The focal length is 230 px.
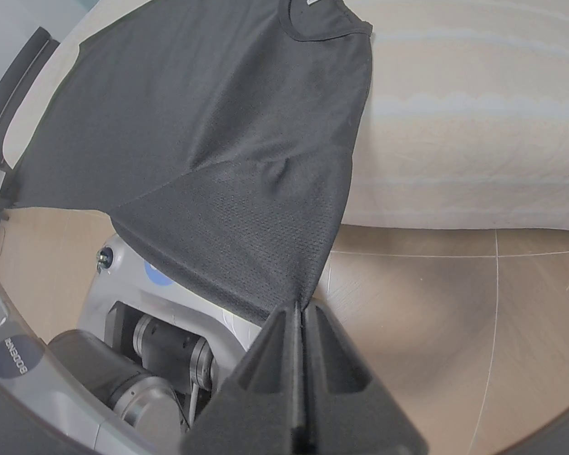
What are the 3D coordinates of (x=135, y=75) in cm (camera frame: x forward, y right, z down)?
(23.4, -20.0, -18.8)

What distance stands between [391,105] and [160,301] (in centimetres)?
41.5

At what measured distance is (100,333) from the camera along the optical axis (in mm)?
404

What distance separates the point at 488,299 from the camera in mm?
418

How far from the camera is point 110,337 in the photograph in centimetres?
40.8

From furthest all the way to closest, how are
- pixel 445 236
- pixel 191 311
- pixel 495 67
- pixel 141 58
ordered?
pixel 445 236, pixel 191 311, pixel 141 58, pixel 495 67

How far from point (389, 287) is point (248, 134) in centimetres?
47.4

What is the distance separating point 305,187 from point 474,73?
16.5 cm

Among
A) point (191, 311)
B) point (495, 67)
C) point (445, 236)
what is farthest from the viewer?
point (445, 236)

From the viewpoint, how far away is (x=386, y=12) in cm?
15.7

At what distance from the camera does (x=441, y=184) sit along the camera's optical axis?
0.618 feet

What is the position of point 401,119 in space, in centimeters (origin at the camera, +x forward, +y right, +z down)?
(14.9, 8.7, -7.7)

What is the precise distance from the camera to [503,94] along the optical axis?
0.385 ft

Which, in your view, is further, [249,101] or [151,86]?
[151,86]

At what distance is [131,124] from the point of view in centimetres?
21.6

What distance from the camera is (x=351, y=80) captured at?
0.499ft

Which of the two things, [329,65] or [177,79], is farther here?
[177,79]

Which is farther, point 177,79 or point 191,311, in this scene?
point 191,311

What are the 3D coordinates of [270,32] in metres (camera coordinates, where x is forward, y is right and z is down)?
(0.176, -0.015, -0.184)

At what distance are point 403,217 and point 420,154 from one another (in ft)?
0.393

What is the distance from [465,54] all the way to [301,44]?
14.6cm

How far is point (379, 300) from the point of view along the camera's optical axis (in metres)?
0.506

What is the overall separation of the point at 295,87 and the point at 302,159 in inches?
2.66
